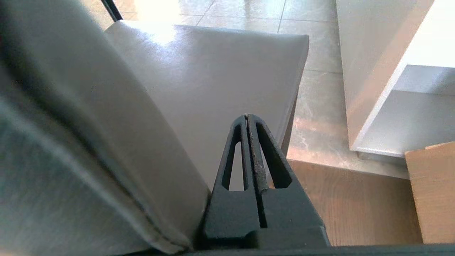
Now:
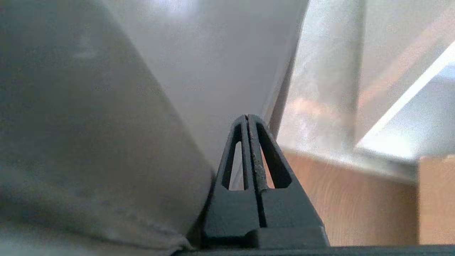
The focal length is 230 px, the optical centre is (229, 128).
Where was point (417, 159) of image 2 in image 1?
[404, 155]
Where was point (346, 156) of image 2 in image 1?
[344, 162]
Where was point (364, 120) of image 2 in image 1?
[354, 128]
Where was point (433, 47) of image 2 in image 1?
[393, 59]
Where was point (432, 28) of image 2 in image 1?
[389, 48]
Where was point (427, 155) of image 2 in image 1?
[412, 150]
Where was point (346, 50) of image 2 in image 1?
[329, 78]
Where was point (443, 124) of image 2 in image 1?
[419, 126]
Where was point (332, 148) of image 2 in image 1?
[331, 157]
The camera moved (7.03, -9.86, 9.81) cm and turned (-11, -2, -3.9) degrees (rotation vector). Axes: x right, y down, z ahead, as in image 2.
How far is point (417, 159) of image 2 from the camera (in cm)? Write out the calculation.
Same point in image 1: (404, 155)
Lens distortion: small
With the camera's turn undone = (404, 155) rotated by (11, 2, 3.9) degrees = (415, 123)
Disparity in y = 123 - 159 = -36 px
Pixels from centre = 123 - 128 = -5 px
Depth = (focal length * move down - pixels from centre * move ahead) / disparity = (230 * (-9.86) - (-5) * 9.81) / (-36) = (-2267.8 - (-49.05)) / (-36) = -2218.75 / (-36) = 61.6 cm
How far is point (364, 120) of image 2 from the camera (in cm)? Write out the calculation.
Same point in image 1: (354, 128)
Lens distortion: small
With the camera's turn undone = (354, 128) rotated by (11, 2, 3.9) degrees = (368, 92)
Disparity in y = 92 - 120 = -28 px
Pixels from centre = 92 - 128 = -36 px
Depth = (focal length * move down - pixels from centre * move ahead) / disparity = (230 * (-9.86) - (-36) * 9.81) / (-28) = (-2267.8 - (-353.16)) / (-28) = -1914.64 / (-28) = 68.4 cm
